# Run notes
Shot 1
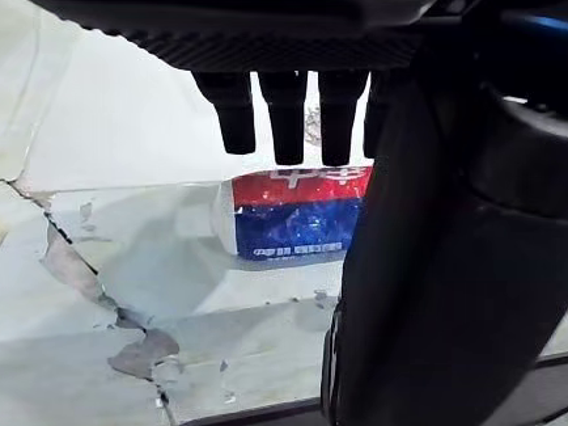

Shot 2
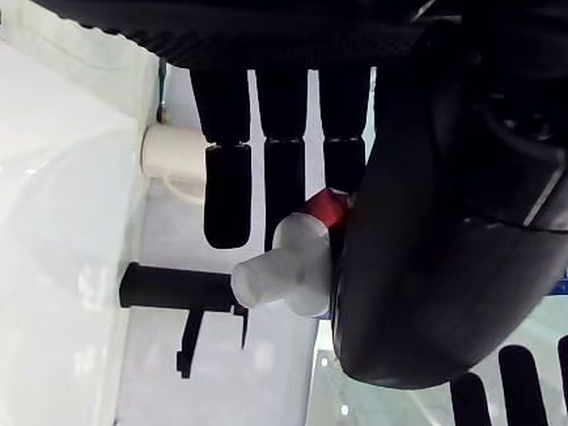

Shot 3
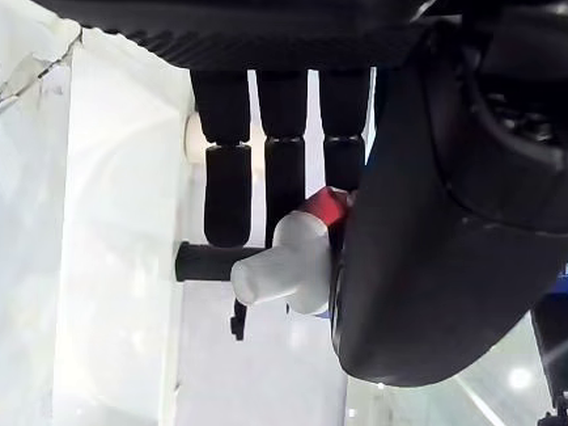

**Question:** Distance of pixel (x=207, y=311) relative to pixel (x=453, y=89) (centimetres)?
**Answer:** Just about 69.8 centimetres.

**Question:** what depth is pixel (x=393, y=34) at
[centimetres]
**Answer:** Pixel (x=393, y=34) sits about 6.0 centimetres away.

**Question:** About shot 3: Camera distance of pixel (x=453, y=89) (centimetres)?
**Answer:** Maybe 4.2 centimetres.

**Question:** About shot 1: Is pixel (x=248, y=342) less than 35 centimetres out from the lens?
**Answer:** Yep

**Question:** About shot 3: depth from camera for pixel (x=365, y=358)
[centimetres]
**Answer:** 7.0 centimetres.

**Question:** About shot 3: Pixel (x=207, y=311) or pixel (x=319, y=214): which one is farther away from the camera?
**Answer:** Pixel (x=207, y=311) lies farther out.

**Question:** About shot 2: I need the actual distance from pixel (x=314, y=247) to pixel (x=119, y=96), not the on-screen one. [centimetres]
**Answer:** About 36.9 centimetres.

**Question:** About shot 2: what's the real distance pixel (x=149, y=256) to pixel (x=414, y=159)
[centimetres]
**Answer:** ~62.5 centimetres

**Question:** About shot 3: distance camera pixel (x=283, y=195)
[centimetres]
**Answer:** Its depth is about 14.5 centimetres.

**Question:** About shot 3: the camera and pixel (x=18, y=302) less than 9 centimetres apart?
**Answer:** Nope

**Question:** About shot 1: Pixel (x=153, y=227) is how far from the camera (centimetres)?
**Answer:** The camera is 20.4 centimetres from pixel (x=153, y=227).

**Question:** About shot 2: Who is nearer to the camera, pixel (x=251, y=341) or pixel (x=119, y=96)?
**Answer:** It looks like pixel (x=119, y=96) is nearer.

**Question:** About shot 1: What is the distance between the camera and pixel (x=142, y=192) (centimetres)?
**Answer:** Maybe 21.9 centimetres.

